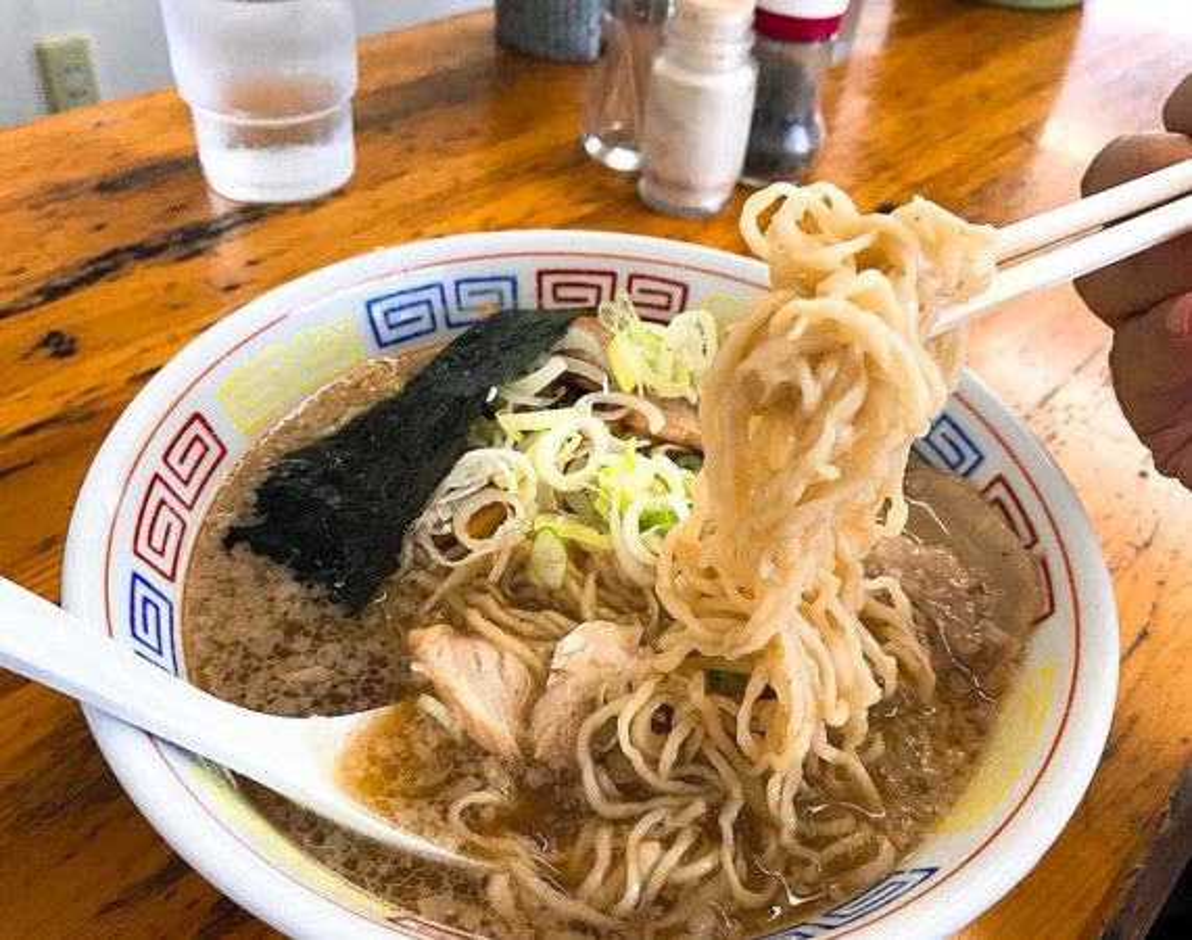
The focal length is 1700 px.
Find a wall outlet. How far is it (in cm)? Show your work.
Pixel: (67, 72)
Edge pixels: (61, 38), (76, 107)
Size in pixels = √((76 − 61)² + (107 − 38)²) = 71 px
True size ≈ 11.5 cm
Depth = focal length × true size / size in pixels = 1700 × 11.5 / 71 = 275.4 cm
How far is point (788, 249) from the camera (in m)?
1.286
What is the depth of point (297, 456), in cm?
166.1
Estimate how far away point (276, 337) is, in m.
1.658
